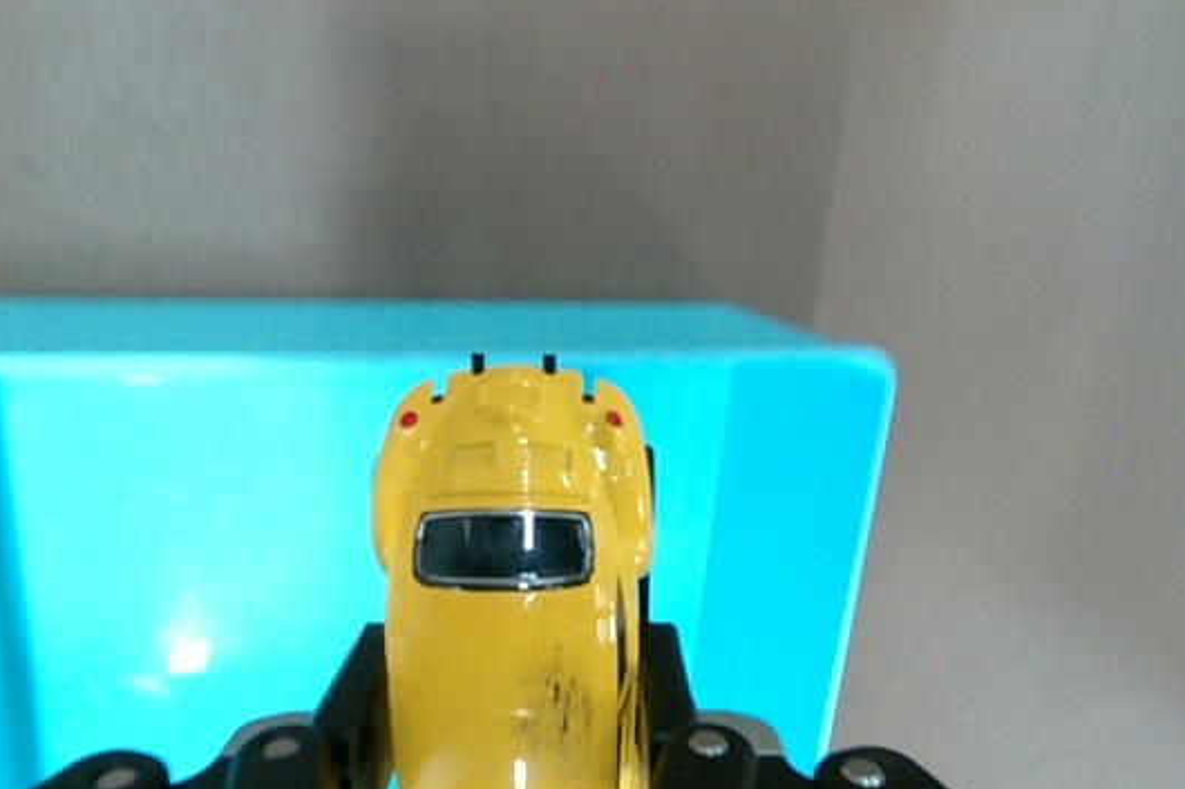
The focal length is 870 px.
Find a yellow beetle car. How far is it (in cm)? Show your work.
Position in the image: (510, 472)
Edge pixels: (387, 613), (640, 613)
Size in pixels = 640 - 387 = 253 px
True size: about 3.9 cm
Distance = focal length * true size / size in pixels = 870 * 3.9 / 253 = 13.4 cm
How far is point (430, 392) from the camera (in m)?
0.147
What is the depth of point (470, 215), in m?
0.341
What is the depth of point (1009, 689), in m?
0.505
